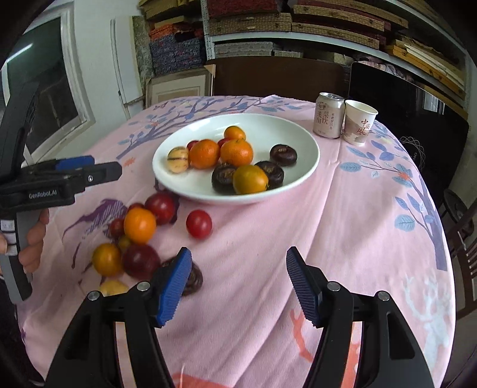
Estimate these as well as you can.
Query: Find the depth of the paper cup at column 360, row 116. I need it in metres.
Result: 0.263 metres.
Query: Which is closest to the camera between the white plate at column 265, row 131 and the dark fruit at column 283, row 155?
Result: The dark fruit.
Query: Looking at the dark fruit at column 283, row 155, how wide is it? I need it in metres.
Result: 0.040 metres.
Query: What distance is there between the paper cup at column 360, row 116 and the white plate at column 265, row 131? I need it in metres.
Result: 0.192 metres.
